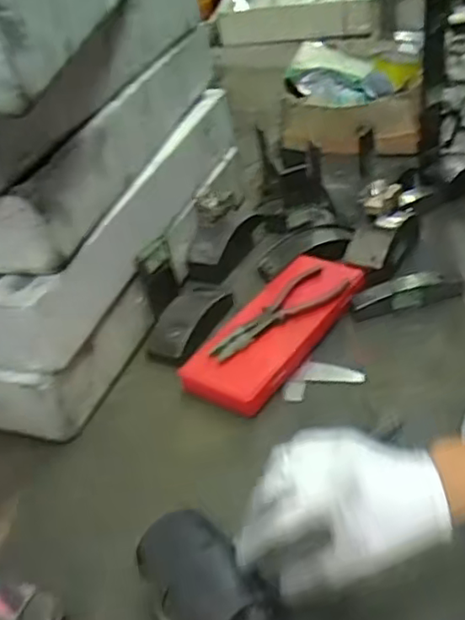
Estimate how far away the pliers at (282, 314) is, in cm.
75.0
